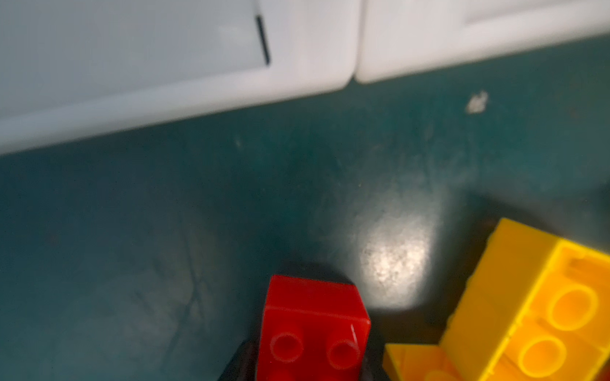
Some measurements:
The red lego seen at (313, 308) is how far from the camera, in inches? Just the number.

2.9

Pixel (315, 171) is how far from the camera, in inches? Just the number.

3.2

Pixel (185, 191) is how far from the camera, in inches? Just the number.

3.3

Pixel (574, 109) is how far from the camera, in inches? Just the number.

3.1

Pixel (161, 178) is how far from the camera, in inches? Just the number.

3.2

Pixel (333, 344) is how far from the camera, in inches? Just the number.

2.8

